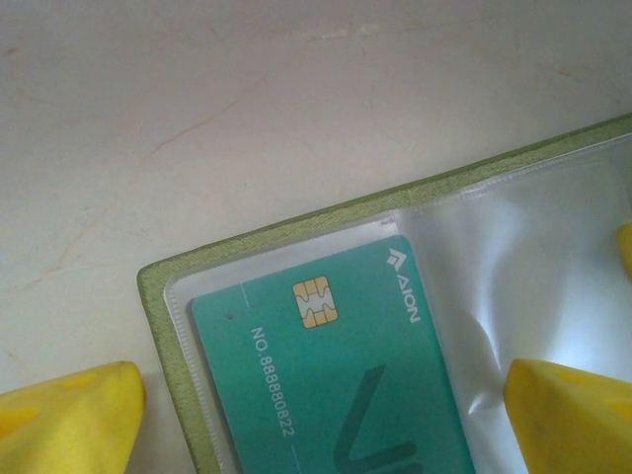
From the camera, how far is the spot at column 60, row 360, in cm? Tell me briefly.

Maybe 10.1 centimetres.

Is the teal credit card at pixel column 346, row 385 less than 5 centimetres away from where the picture was taken? Yes or no?

no

Give the 3D distance separating the spot at column 138, row 41 and the teal credit card at pixel column 346, row 385. Use cm. Tell me briefly.

I get 10.4 centimetres.

So how far away from us is the spot at column 192, row 63 in this picture, in cm? Tell me briefly.

It's roughly 10.4 centimetres from the lens.

Depth to the spot at column 386, row 299, please. Use cm. Tell me briefly.

9.3 centimetres.

The spot at column 350, row 460 is how far from the spot at column 60, row 360, in cm? Tell me briefly.

About 7.9 centimetres, straight-line.

